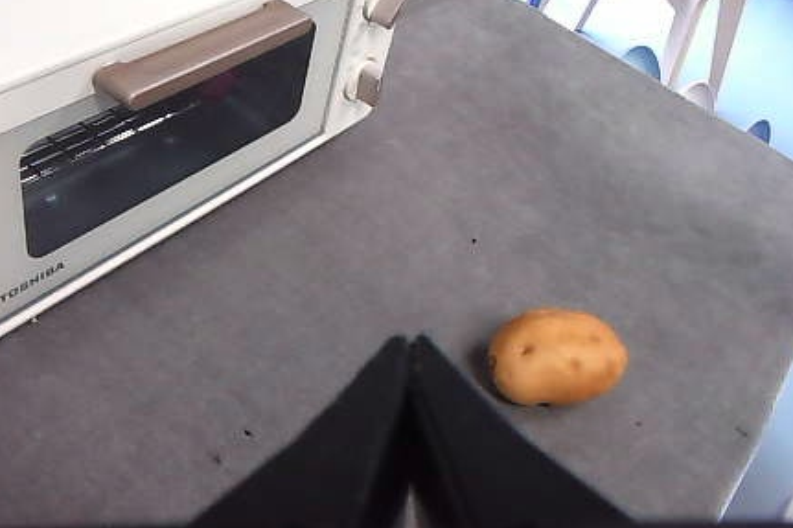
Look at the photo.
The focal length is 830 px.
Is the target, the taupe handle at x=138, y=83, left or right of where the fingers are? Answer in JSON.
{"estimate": "left"}
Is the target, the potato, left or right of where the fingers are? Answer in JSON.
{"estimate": "right"}
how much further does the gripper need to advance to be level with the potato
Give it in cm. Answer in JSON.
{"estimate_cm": 36.1}
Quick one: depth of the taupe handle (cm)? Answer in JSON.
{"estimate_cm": 41.3}
